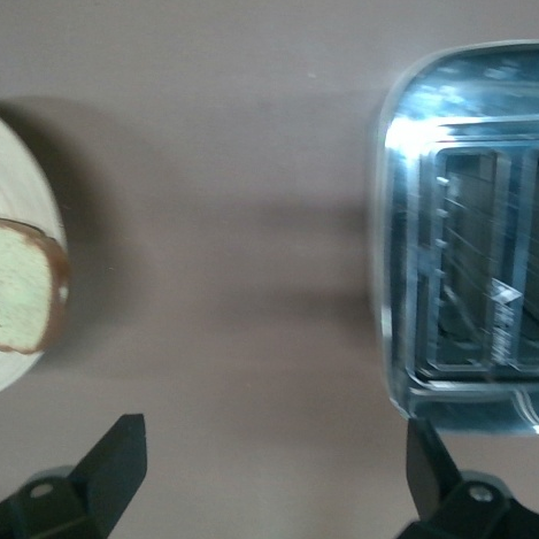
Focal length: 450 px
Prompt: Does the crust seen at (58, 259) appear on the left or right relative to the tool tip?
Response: left

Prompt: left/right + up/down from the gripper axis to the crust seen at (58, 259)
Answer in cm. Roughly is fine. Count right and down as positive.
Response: [-24, -3]

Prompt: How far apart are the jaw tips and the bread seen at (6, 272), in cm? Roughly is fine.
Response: 43

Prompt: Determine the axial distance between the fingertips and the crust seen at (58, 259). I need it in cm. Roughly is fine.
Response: 29

